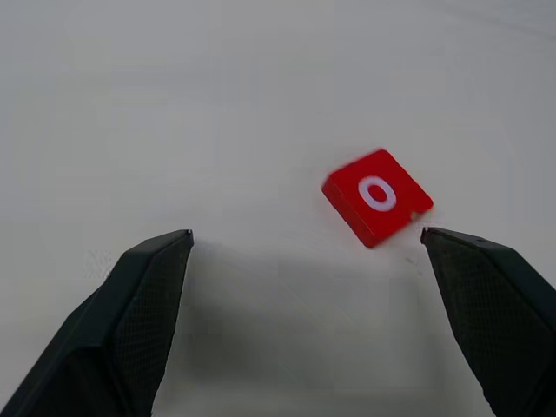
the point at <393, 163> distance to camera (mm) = 129
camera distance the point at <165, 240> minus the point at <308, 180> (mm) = -44
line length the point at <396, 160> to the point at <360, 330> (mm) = 64
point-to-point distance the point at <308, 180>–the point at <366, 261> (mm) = 37
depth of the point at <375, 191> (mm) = 121
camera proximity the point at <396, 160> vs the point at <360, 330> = point at <360, 330>
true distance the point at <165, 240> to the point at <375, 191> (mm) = 73
